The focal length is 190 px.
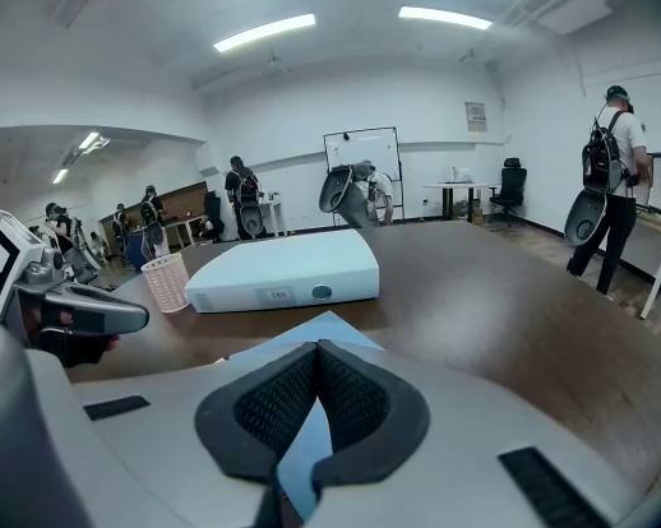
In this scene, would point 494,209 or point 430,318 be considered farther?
point 494,209

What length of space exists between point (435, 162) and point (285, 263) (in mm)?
3658

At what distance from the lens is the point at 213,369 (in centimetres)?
6.7

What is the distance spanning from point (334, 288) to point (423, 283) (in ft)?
0.519

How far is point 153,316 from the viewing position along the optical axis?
298mm

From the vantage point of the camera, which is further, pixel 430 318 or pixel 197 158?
pixel 197 158

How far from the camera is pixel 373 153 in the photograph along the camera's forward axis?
280.7 cm

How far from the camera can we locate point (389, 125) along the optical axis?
2673 millimetres

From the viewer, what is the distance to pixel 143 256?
142.9 centimetres

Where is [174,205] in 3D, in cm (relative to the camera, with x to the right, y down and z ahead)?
(-335.6, -119.1, 328.9)

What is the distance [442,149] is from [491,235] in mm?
3329

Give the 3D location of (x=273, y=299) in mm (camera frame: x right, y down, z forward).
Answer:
(-87, 55, 288)

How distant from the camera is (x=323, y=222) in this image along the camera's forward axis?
3495 millimetres

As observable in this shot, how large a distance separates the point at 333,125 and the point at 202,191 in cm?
281.1

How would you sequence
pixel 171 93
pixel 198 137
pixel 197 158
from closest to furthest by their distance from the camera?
pixel 171 93 → pixel 198 137 → pixel 197 158

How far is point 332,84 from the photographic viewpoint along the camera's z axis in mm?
2437

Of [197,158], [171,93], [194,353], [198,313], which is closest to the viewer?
[194,353]

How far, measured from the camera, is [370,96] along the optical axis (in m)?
2.488

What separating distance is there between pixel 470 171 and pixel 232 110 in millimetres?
4215

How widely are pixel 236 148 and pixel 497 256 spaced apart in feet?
12.895

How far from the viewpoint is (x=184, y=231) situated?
3387mm

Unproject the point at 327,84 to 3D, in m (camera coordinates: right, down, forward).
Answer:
(-0.019, -2.982, 2.439)

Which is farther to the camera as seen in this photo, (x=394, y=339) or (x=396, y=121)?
(x=396, y=121)
